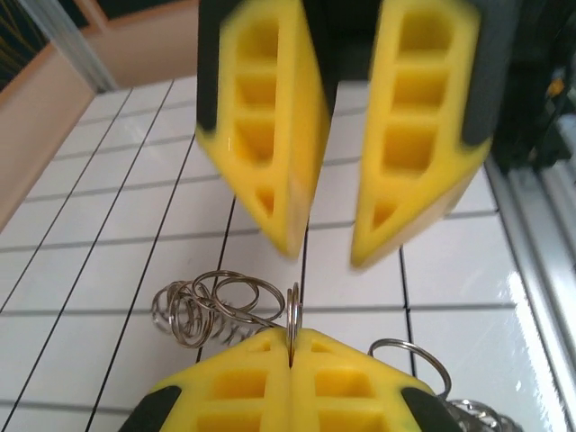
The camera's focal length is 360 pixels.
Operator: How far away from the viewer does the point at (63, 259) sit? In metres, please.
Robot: Depth: 0.484 m.
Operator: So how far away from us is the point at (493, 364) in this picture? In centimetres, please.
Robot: About 28.0 cm.
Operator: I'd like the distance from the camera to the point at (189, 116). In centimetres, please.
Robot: Close to 62.0 cm.
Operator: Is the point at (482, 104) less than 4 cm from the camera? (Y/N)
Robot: N
